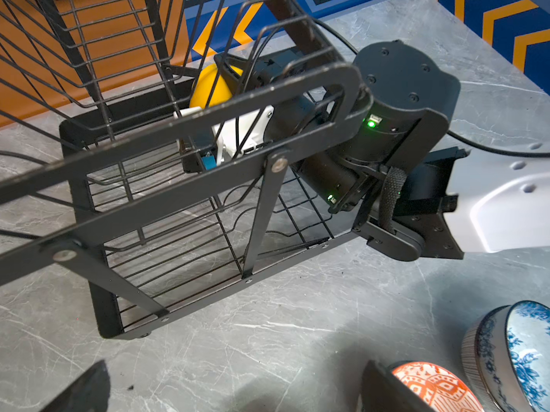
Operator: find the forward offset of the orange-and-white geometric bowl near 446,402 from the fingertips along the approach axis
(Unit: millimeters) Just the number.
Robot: 93
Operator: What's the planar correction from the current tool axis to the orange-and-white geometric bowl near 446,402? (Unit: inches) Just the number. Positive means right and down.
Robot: 8.2, 6.7
